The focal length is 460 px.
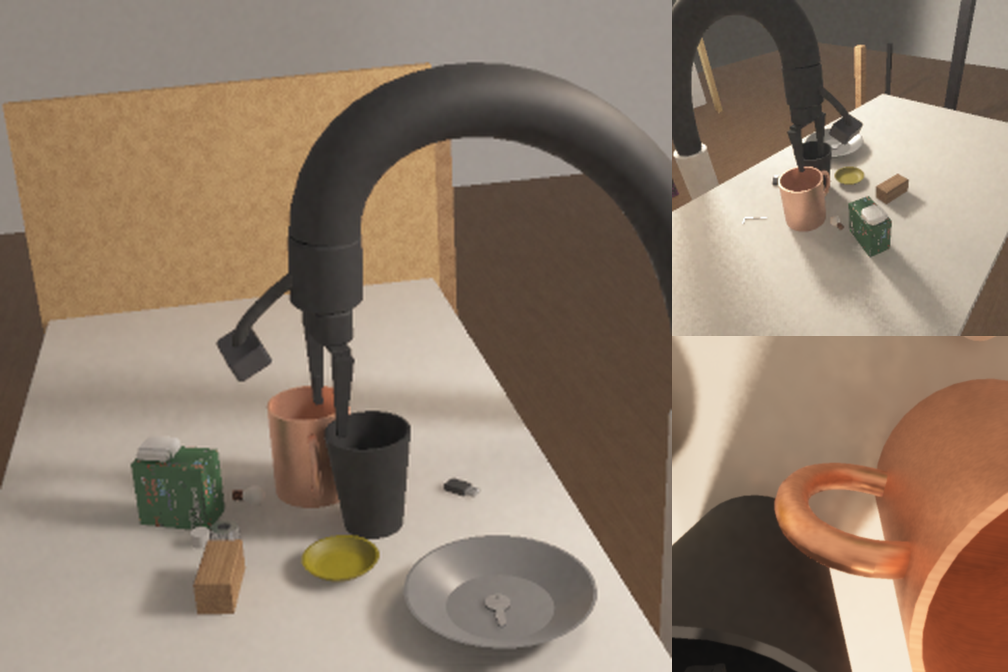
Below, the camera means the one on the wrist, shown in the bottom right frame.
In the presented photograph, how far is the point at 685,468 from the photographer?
198mm

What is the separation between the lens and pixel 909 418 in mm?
182

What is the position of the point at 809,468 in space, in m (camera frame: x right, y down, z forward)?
(-0.010, -0.012, 0.158)

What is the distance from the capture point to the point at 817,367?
7.19 inches

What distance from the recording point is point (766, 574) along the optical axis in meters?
0.13

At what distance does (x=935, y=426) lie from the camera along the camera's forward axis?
15.2cm

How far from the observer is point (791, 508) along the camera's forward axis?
126 millimetres

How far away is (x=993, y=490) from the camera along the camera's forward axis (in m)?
0.10

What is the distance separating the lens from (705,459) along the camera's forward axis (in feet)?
0.64

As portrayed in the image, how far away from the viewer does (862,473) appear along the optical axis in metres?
0.17

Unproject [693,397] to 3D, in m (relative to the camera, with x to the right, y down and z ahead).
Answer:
(-0.058, -0.042, 0.187)

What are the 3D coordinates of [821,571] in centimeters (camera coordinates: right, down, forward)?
(-0.6, 2.4, 16.4)
